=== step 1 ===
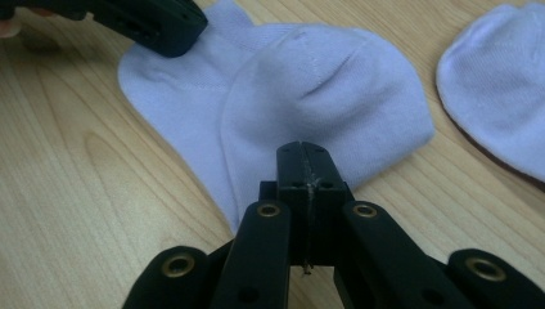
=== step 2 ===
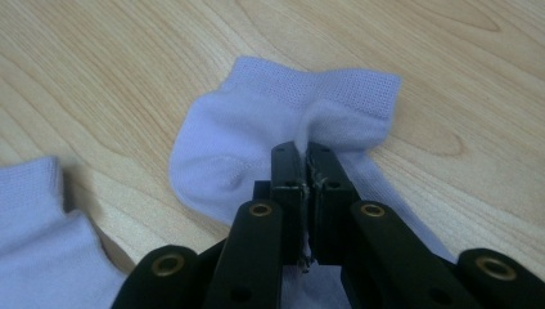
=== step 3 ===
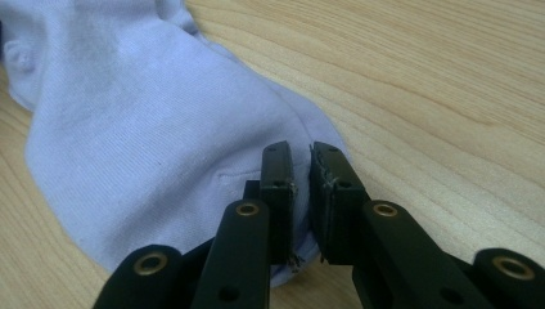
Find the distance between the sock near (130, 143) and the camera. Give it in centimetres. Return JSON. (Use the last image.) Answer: {"result_cm": 10.1}
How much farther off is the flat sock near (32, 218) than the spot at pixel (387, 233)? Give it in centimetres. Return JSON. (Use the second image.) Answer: {"result_cm": 4.4}
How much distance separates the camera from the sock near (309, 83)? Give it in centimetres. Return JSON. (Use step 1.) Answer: {"result_cm": 9.7}
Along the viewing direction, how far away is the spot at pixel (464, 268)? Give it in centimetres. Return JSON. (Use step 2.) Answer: {"result_cm": 5.5}
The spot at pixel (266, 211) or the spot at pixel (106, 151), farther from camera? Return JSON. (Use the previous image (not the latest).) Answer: {"result": "spot at pixel (106, 151)"}
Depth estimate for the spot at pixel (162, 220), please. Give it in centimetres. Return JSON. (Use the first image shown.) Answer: {"result_cm": 10.7}
